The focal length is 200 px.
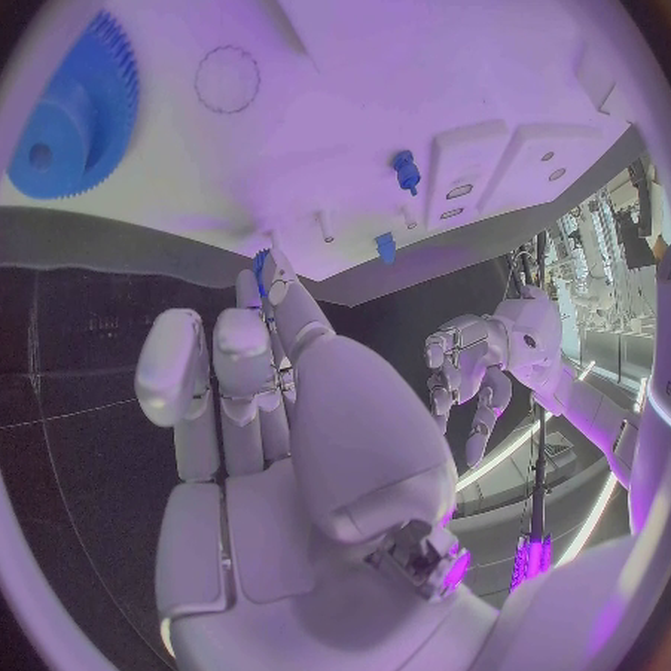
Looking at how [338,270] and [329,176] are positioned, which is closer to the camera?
[329,176]

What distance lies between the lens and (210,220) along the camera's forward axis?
0.106 metres

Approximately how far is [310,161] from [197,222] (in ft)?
0.254

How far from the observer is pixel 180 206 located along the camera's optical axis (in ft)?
0.271

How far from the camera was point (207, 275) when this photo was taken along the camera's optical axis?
175 millimetres

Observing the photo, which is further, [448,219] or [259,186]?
[448,219]

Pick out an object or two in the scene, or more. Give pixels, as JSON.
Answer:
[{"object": "blue gear", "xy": [69, 118]}]

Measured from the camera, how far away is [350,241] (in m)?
0.209

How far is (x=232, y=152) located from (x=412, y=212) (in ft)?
0.540

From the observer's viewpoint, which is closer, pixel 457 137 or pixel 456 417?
pixel 457 137

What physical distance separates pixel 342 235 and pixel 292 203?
0.078 meters

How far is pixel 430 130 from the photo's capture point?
0.272ft

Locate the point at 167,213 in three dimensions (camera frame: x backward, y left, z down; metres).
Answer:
(-0.082, 0.096, -0.056)

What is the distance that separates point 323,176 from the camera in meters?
0.107

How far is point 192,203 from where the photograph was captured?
8.5cm

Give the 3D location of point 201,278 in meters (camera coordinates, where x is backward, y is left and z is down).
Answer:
(-0.174, 0.137, -0.046)

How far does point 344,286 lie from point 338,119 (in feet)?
1.122

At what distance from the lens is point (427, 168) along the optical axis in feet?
0.380
